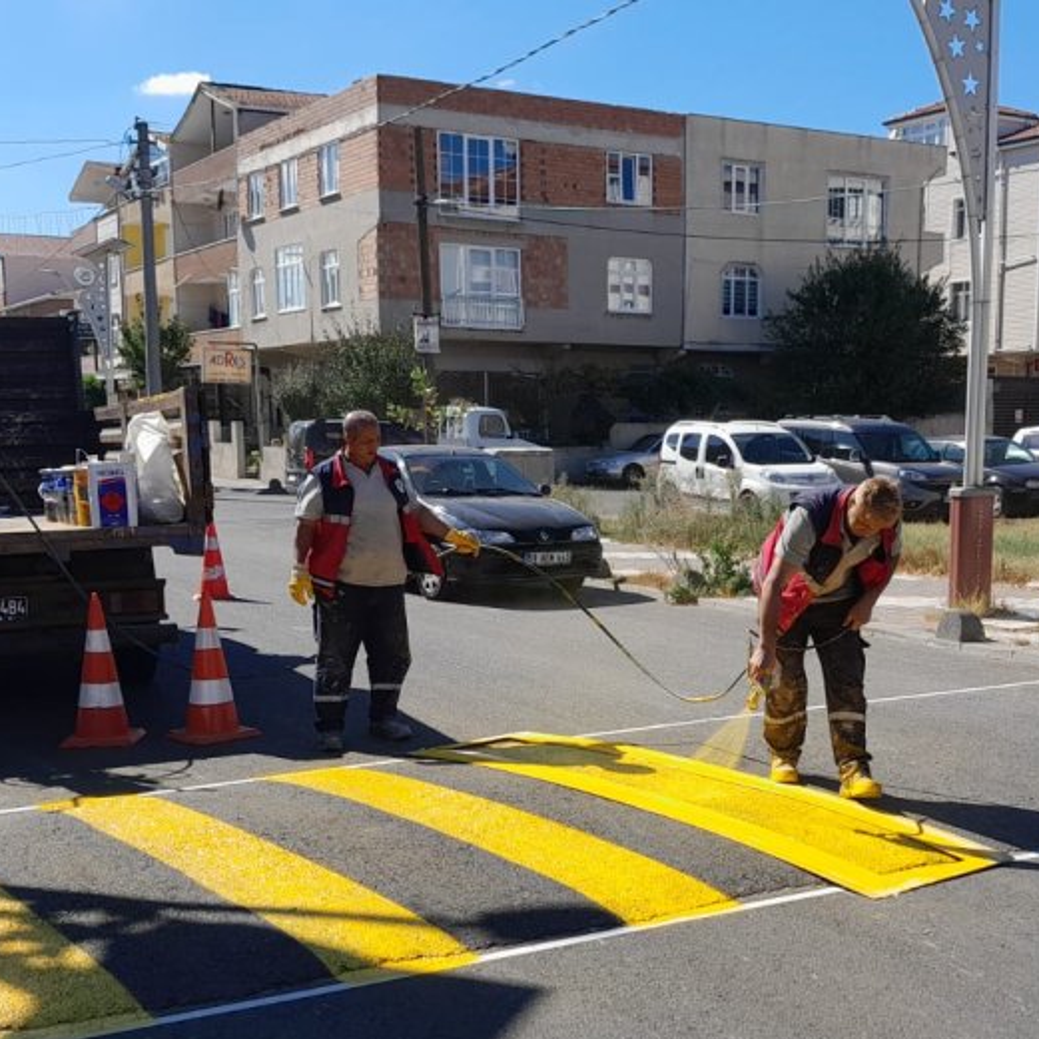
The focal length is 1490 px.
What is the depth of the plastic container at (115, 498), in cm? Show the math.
Edge pixels: (112, 460), (112, 528)
Physical span ~ 40.3 cm
Apparent span = 528 - 460 = 68 px
Depth = focal length * physical span / apparent span = 1490 * 40.3 / 68 = 883.0 cm
